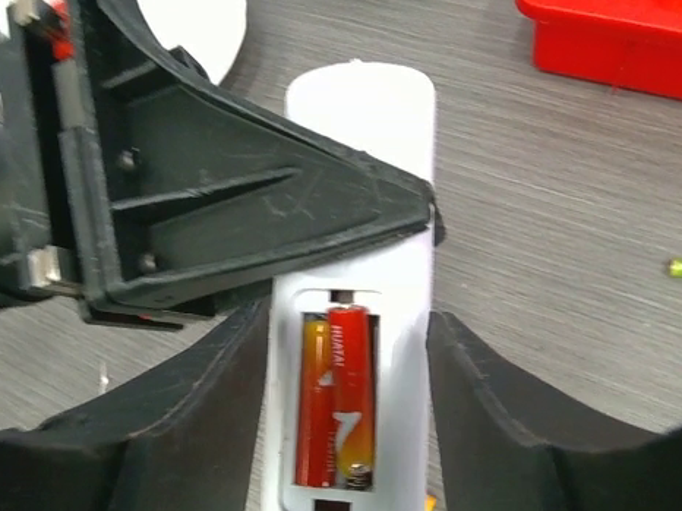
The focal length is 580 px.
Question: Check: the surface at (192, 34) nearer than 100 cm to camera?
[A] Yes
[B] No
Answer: [A]

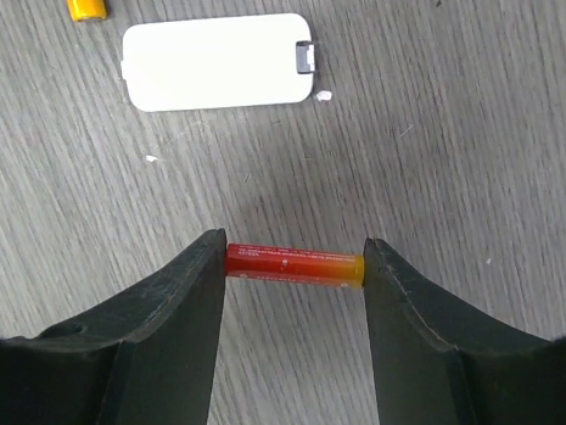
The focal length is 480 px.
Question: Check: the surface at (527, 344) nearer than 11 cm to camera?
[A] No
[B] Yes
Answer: [B]

